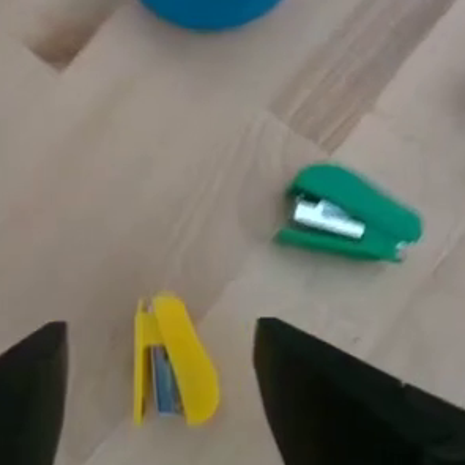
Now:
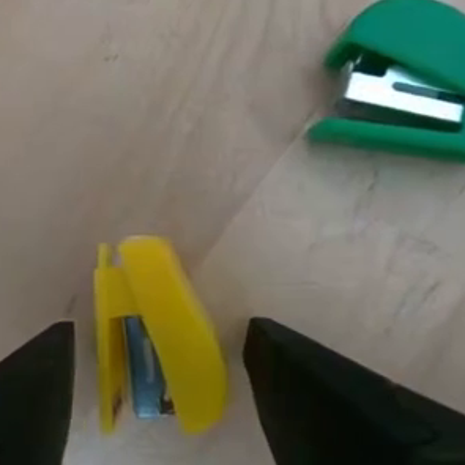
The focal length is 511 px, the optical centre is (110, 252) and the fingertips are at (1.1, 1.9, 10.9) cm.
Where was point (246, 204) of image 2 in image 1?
[235, 279]
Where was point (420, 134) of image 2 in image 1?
[339, 241]
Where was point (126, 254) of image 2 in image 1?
[156, 304]
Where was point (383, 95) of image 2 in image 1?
[318, 216]
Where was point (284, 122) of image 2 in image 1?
[259, 228]
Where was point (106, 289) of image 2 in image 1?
[142, 327]
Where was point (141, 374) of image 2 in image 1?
[162, 384]
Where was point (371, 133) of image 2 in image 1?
[310, 239]
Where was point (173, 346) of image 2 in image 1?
[185, 366]
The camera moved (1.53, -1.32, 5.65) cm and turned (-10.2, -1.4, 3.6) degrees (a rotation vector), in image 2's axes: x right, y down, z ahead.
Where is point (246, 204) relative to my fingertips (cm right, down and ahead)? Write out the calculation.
In image 1: (235, 279)
Lens distortion: small
Without the rotation = (235, 279) rotated by (10.2, 1.4, -3.6) degrees = (248, 179)
Shift in y = 179 − 204 = -25 px
Pixels from centre = 179 − 252 = -73 px
Depth = (focal length × move down − pixels from centre × move ahead) ÷ shift = (511 × (-1.32) − (-73) × 5.65) ÷ (-25) = (-674.52 − (-412.45)) ÷ (-25) = -262.07 ÷ (-25) = 10.5 cm
Right of the camera = (x − centre x) × depth ÷ focal length = (246 − 110) × 10.5 ÷ 511 = 2.8 cm
Down from the camera = (y − centre y) × depth ÷ focal length = (204 − 252) × 10.5 ÷ 511 = -1.0 cm
From the fingertips = (right, down, depth) − fingertips = (2.8, -1.0, 10.5) − (1.1, 1.9, 10.9) = (1.7, -2.9, -0.4) cm
Between the fingers? no
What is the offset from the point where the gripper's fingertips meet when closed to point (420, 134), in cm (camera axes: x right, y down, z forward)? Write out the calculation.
In image 1: (339, 241)
Lens distortion: small
Without the rotation = (339, 241) rotated by (10.2, 1.4, -3.6) degrees = (356, 133)
Shift in x = 356 − 420 = -64 px
Pixels from centre = 356 − 110 = 246 px
Depth = (focal length × move right − pixels from centre × move ahead) ÷ shift = (511 × 1.53 − 246 × 5.65) ÷ (-64) = (781.83 − 1389.9) ÷ (-64) = -608.07 ÷ (-64) = 9.5 cm
Right of the camera = (x − centre x) × depth ÷ focal length = (420 − 110) × 9.5 ÷ 511 = 5.8 cm
Down from the camera = (y − centre y) × depth ÷ focal length = (134 − 252) × 9.5 ÷ 511 = -2.2 cm
From the fingertips = (right, down, depth) − fingertips = (5.8, -2.2, 9.5) − (1.1, 1.9, 10.9) = (4.7, -4.1, -1.4) cm
Between the fingers? no
